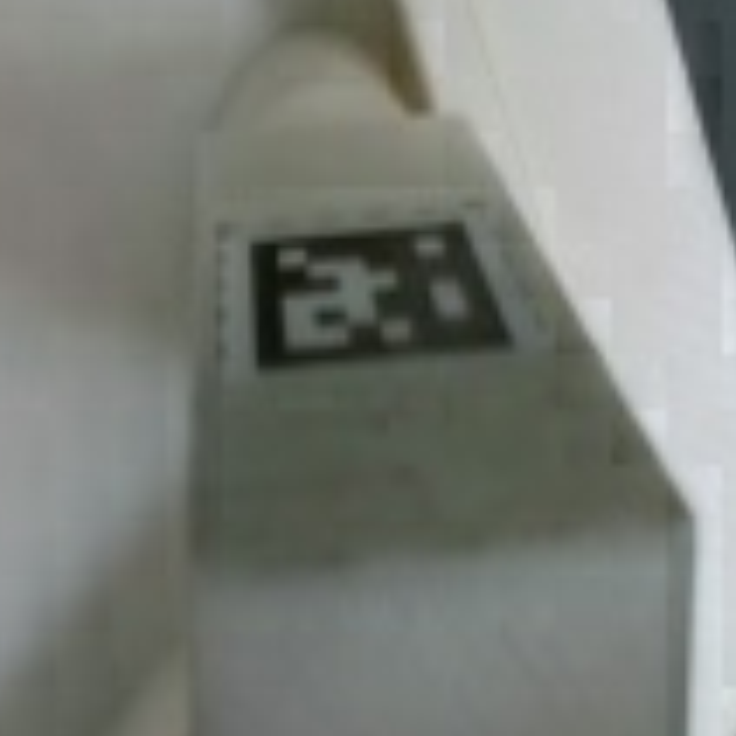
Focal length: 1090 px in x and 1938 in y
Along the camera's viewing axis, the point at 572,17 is 130 mm out.
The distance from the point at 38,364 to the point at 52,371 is 2 mm.
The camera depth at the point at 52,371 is 154 mm.
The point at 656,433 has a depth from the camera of 141 mm.
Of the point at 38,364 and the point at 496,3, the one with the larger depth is the point at 38,364.
